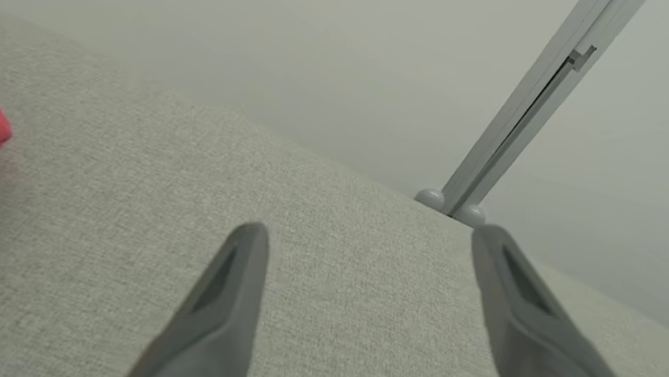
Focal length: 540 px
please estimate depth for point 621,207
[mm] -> 714
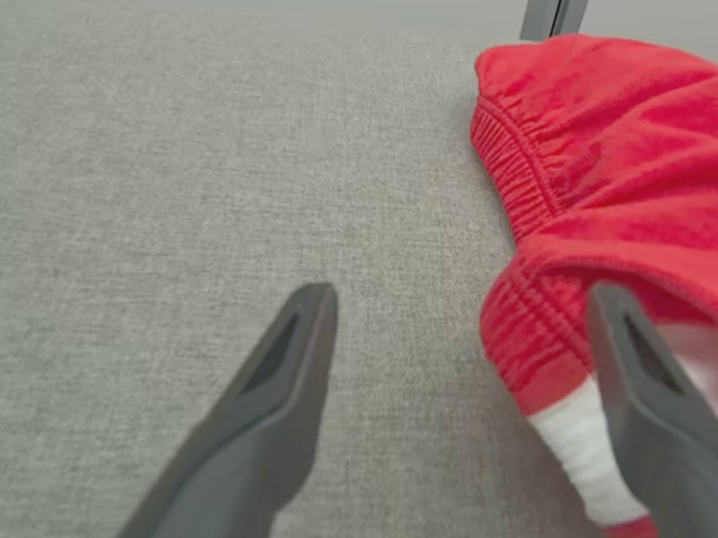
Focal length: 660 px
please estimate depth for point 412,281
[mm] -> 189
